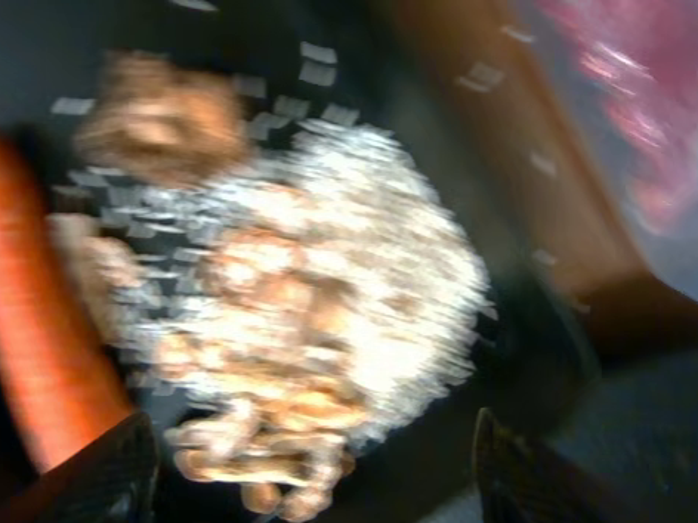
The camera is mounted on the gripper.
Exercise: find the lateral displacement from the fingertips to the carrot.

Left 0.089 m.

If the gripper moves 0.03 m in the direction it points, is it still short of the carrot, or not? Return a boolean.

True

